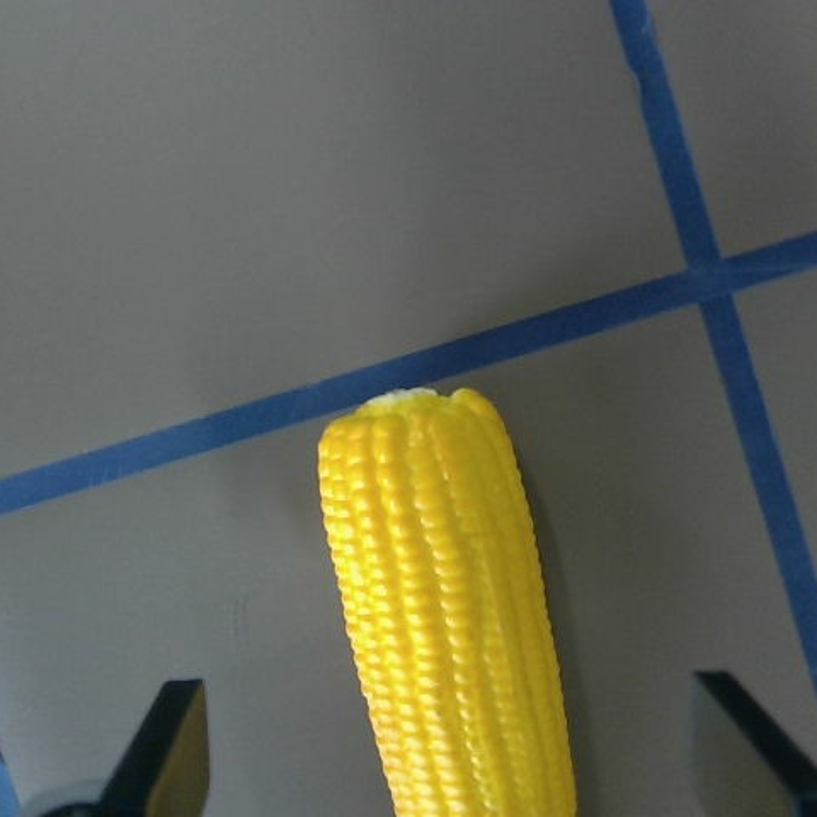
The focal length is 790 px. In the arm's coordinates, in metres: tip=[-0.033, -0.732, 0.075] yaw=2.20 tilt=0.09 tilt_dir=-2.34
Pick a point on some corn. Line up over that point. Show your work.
Corn: pixel (450, 598)
Spot straight below the gripper: (433, 652)
Gap right in the image ≈ 0.004 m
Gap up in the image ≈ 0.013 m
Image right, in the arm's axes = (cos(yaw), sin(yaw)) = (cos(2.20), sin(2.20)) = (-0.589, 0.808)
Image up, in the arm's axes = (-sin(yaw), cos(yaw)) = (-0.808, -0.589)
Move = gap right * image right + gap up * image up = 0.004 * (-0.589, 0.808) + 0.013 * (-0.808, -0.589) = (-0.013, -0.004) m
New position = tip + move = (-0.033, -0.732) + (-0.013, -0.004) = (-0.046, -0.736) m
Distance to move = sqrt((-0.013)^2 + (-0.004)^2) = 0.014 m
Lined up before moving (within 0.02 m)? 0.014 < 0.02, so yes
